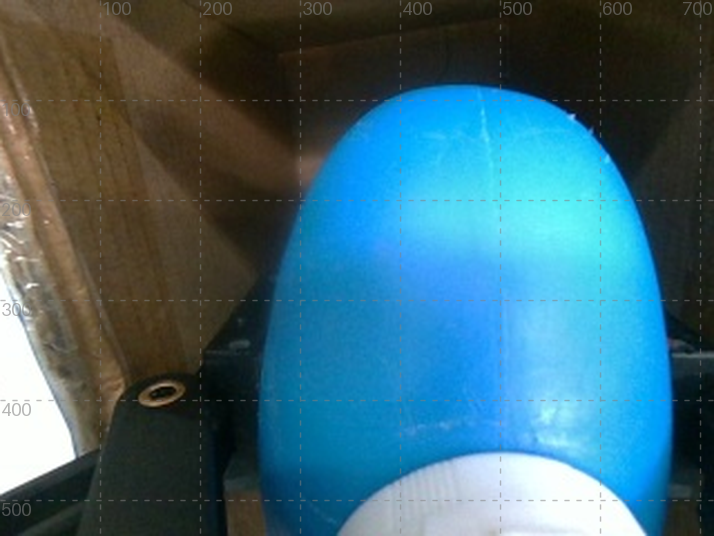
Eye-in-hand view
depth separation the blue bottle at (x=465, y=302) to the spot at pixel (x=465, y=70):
14 cm
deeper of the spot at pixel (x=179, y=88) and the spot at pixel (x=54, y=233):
The spot at pixel (x=179, y=88)
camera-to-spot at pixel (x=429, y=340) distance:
6 cm
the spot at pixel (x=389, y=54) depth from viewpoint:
20 cm
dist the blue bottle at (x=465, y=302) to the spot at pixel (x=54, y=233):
5 cm
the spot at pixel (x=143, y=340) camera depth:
7 cm
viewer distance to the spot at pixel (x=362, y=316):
6 cm
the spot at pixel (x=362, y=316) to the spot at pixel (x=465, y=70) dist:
17 cm
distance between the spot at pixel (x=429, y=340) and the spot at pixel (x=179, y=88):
8 cm
